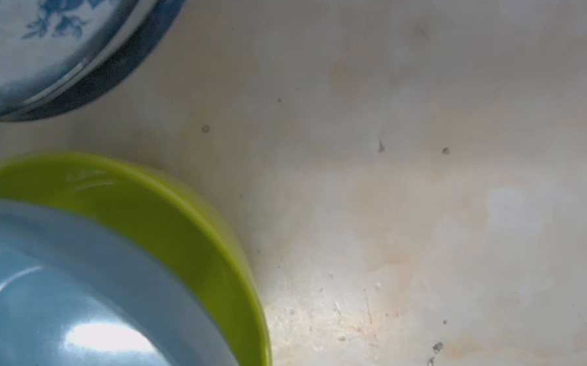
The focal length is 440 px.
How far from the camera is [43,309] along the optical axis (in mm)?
111

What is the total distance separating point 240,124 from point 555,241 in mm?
111

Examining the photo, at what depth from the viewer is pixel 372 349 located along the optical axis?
0.571 feet

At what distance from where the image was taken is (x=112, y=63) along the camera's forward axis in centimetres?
10.6

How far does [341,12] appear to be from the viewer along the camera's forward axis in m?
0.144

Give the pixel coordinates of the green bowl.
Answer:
[198,247]

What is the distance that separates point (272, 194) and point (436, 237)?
0.193 ft

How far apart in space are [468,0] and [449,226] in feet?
0.218

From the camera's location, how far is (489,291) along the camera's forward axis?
0.164 meters

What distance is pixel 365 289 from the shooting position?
0.550 feet

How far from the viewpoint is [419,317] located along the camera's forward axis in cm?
16.9

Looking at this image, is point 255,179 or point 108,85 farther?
point 255,179

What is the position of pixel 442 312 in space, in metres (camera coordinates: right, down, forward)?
(0.053, 0.045, 0.167)

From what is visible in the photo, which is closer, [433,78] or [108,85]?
[108,85]

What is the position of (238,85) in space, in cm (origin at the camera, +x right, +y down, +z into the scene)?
(-1.9, -3.0, 15.2)

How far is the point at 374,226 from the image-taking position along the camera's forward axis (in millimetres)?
161

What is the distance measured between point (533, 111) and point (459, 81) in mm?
24

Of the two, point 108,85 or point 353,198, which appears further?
point 353,198
